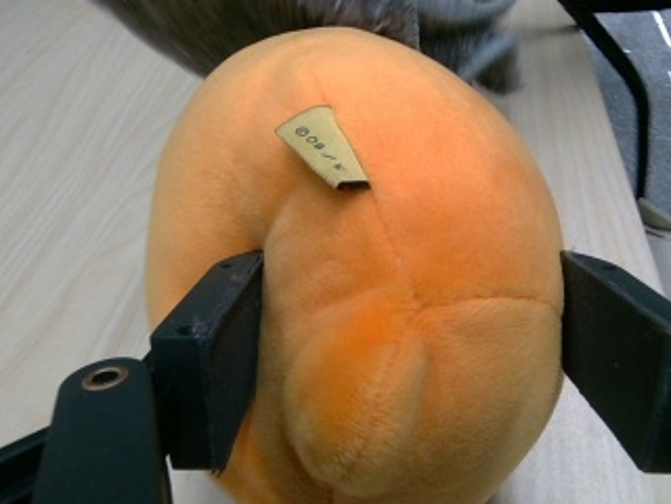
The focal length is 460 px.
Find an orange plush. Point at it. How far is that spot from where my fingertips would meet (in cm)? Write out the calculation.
Where the fingertips would meet: pixel (410, 282), depth ≈ 11.4 cm
Orange plush: pixel (409, 374), depth ≈ 7.0 cm
Ahead = object depth - fingertip depth = 7.0 - 11.4 = -4.4 cm
Right of the fingertips ≈ -0.4 cm
Down from the fingertips ≈ 1.1 cm
Distance = √(ahead² + right² + down²) = √((-4.4)² + (-0.4)² + 1.1²) = 4.6 cm
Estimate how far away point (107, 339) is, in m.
0.194
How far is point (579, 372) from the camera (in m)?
0.084
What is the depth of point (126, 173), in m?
0.260
